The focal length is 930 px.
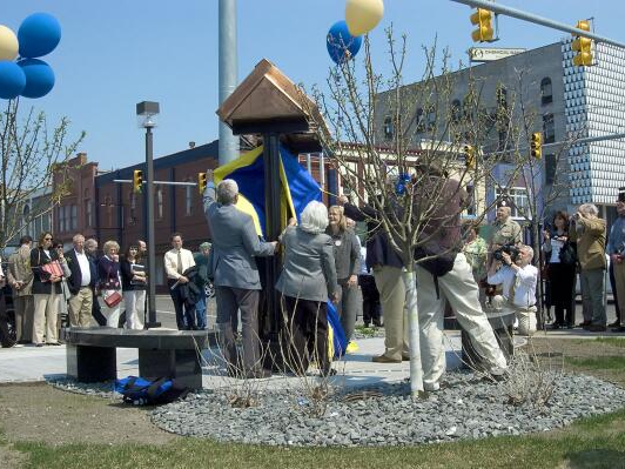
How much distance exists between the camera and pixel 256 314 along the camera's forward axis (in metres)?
9.22

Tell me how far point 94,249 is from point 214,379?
7609 mm

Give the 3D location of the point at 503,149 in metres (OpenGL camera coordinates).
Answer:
(1.67, 0.74, -8.12)

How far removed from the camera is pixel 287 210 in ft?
32.8

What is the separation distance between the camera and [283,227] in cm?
999

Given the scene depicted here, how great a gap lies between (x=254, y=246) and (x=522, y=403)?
3241 mm

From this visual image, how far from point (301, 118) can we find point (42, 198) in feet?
9.24

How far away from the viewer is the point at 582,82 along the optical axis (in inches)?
2244

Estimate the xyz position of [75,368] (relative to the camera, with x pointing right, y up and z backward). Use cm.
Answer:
(-257, -145, -1010)

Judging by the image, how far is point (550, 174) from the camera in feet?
172

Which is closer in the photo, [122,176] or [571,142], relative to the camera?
[571,142]

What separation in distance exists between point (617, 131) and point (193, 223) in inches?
1077

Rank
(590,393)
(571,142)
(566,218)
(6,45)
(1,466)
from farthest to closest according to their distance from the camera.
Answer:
(571,142) → (566,218) → (6,45) → (590,393) → (1,466)

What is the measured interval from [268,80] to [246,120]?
0.52 m

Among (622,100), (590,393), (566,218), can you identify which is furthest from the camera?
(622,100)

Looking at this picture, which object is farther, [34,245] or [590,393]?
[34,245]

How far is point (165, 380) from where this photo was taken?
825 centimetres

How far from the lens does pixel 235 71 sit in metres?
11.2

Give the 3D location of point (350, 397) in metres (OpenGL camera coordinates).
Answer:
(0.31, -1.33, -7.55)

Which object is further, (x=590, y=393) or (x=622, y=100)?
(x=622, y=100)

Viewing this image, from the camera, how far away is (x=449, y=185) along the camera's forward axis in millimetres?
7653

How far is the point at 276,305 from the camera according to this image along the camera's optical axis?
9840 millimetres

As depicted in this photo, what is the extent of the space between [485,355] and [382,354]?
121 inches
